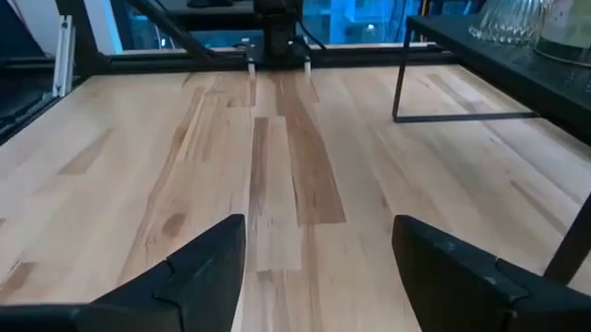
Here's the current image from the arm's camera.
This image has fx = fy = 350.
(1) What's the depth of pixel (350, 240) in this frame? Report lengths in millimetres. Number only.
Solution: 296
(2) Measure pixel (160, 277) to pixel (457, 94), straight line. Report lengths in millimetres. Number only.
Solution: 606
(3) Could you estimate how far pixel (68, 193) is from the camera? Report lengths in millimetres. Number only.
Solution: 351
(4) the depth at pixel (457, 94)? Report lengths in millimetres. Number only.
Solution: 577
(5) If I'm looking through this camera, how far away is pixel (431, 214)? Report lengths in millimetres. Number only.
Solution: 325
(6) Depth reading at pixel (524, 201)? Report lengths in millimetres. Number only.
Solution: 339
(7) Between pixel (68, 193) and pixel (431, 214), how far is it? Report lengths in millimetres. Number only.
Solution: 360
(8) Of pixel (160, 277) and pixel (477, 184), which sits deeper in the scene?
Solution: pixel (477, 184)
